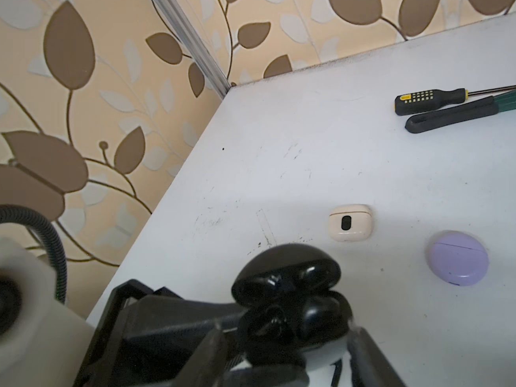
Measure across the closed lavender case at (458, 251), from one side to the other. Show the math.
Actual size ≈ 4.9 cm
Edge pixels: (448, 282), (465, 233)
Size in the image = √((465 - 448)² + (282 - 233)²) = 52 px
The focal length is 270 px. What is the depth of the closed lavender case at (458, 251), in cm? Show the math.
Depth = focal length · actual size / size in the image = 270 · 4.9 / 52 = 25.4 cm
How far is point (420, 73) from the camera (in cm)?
45.7
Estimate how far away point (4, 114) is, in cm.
43.5
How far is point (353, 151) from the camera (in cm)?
41.8
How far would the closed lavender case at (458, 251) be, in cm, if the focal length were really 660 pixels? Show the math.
Depth = focal length · actual size / size in the image = 660 · 4.9 / 52 = 62.2 cm
